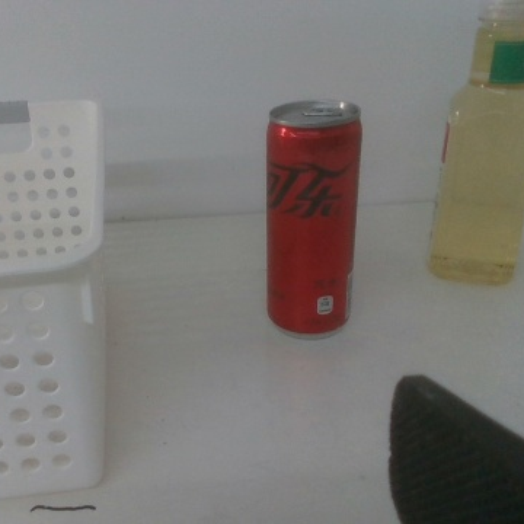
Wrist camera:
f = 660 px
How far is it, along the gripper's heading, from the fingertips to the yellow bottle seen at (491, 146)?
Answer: 34.0 cm ahead.
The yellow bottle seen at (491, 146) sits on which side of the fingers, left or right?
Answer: Looks like right.
